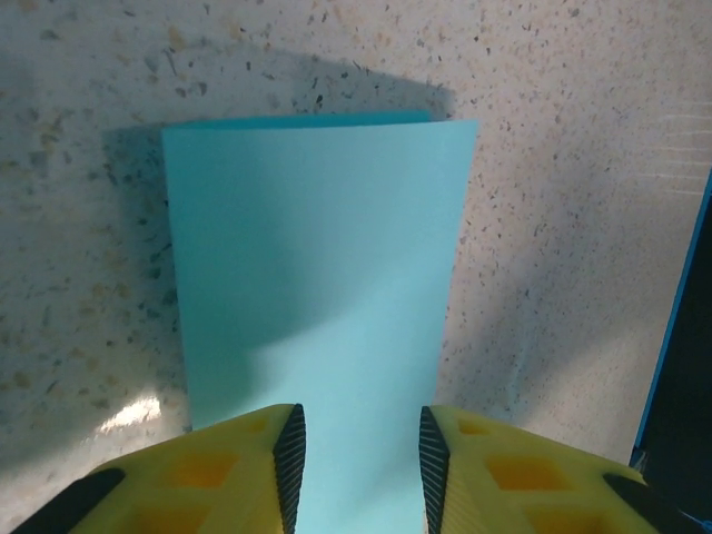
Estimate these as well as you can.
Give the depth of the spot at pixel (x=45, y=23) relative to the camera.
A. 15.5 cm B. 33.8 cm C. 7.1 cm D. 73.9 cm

C. 7.1 cm

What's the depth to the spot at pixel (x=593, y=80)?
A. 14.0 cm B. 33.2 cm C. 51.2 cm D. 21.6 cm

D. 21.6 cm

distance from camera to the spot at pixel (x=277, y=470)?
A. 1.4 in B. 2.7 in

B. 2.7 in

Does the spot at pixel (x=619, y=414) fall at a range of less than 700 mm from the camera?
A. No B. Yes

B. Yes

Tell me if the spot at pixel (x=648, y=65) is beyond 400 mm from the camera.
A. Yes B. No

B. No

